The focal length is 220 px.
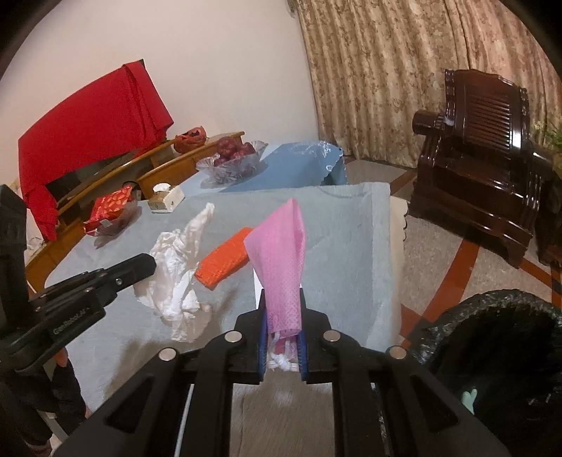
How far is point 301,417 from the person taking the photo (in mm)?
149

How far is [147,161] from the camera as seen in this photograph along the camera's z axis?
1.18 metres

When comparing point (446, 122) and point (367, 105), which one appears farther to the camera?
point (367, 105)

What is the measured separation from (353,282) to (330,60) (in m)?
2.45

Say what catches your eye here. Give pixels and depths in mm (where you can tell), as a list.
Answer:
- pink face mask [281, 267]: 102 mm
- black trash bag [499, 355]

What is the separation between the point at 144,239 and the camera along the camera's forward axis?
520 mm

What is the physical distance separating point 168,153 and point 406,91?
2.05m

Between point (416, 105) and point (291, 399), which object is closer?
point (291, 399)

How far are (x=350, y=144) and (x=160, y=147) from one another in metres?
1.90

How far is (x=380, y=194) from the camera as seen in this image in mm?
371

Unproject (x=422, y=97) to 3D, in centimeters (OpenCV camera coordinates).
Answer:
(121.5, -122.4, 125.3)

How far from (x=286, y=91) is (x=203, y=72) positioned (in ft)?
3.05

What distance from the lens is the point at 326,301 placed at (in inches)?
9.92

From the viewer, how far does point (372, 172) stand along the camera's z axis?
1782mm

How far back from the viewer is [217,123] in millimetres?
1638

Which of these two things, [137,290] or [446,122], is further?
[446,122]

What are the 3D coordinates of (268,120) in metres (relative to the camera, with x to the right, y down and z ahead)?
(-0.127, -1.197, 1.930)

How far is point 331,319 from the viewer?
23.0cm
